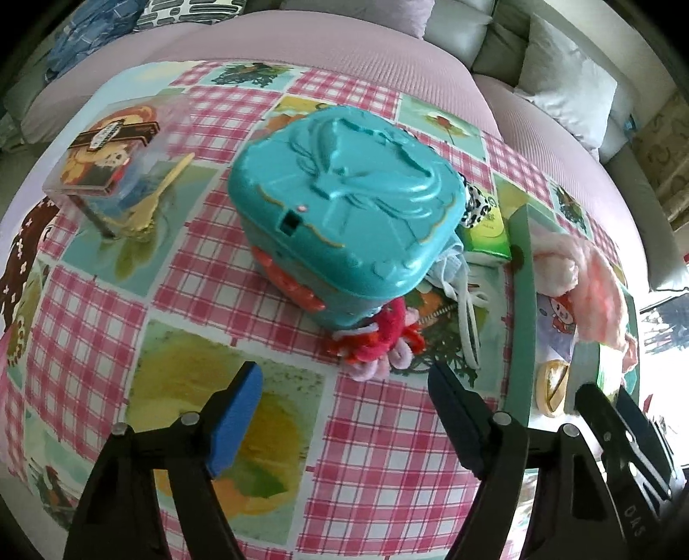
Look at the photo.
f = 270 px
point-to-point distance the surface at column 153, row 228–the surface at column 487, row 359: 257 millimeters.
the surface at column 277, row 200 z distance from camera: 74 millimeters.
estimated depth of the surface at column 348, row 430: 135 millimeters.
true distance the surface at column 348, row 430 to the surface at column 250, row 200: 125 millimeters.
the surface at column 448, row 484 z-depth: 133 millimeters.
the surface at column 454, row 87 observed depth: 331 millimeters.
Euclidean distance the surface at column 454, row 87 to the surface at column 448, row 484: 550 millimeters.
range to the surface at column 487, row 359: 167 millimeters.
